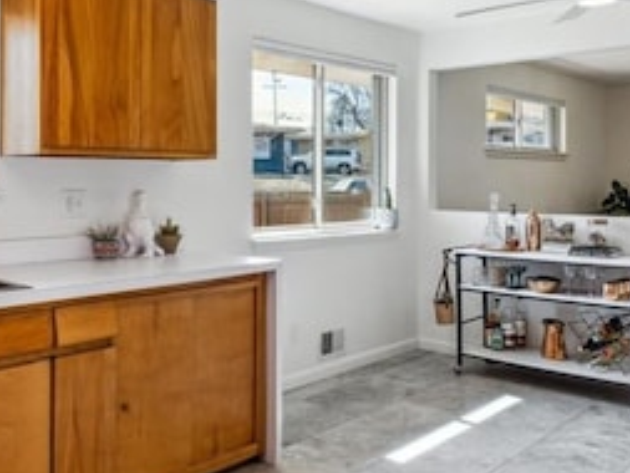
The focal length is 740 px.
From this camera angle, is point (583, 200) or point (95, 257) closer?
point (95, 257)

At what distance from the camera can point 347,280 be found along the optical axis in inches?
194

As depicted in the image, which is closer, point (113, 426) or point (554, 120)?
point (113, 426)

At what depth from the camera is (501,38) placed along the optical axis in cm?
507

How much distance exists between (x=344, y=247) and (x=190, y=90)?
188 centimetres

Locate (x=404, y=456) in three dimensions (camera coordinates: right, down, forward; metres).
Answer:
(0.39, 0.99, 3.48)

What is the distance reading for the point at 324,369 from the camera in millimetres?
4746

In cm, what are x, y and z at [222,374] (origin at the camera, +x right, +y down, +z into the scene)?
(-40, 57, 313)

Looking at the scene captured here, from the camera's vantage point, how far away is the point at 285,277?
174 inches

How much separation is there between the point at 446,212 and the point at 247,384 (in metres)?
2.64

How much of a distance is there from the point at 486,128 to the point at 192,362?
3.97 metres

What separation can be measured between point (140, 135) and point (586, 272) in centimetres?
307

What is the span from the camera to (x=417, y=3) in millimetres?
4550

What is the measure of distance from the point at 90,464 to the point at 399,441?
5.23 ft

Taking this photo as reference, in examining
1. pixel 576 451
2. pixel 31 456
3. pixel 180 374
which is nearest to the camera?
pixel 31 456

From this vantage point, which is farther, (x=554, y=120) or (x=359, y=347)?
(x=554, y=120)

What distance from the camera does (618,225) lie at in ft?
15.8

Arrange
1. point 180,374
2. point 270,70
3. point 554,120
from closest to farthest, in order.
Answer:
point 180,374
point 270,70
point 554,120

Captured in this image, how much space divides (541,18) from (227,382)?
3.17 metres

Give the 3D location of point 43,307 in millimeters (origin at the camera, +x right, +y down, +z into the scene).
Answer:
(-914, 236, 2432)

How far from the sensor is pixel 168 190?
3653 millimetres

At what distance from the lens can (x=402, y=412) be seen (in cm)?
412

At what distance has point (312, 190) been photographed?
4802mm
